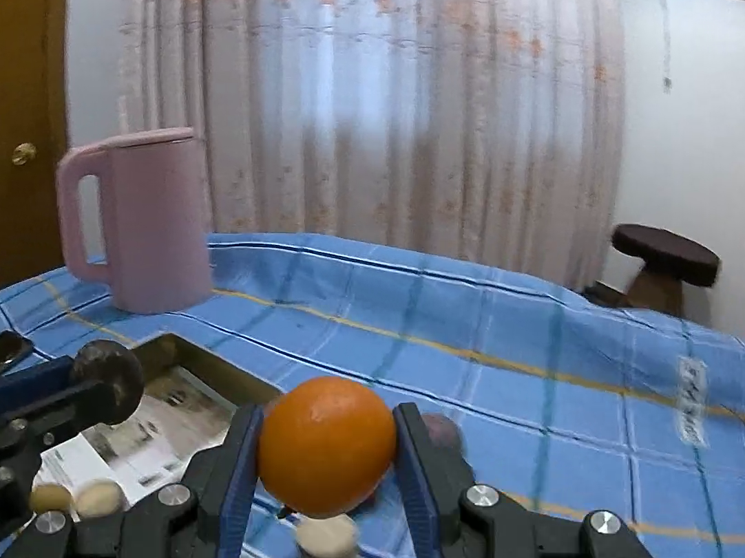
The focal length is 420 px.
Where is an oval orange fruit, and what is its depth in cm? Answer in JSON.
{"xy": [328, 435], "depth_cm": 9.6}
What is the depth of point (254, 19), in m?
0.955
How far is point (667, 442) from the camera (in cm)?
25.7
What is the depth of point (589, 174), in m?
1.824
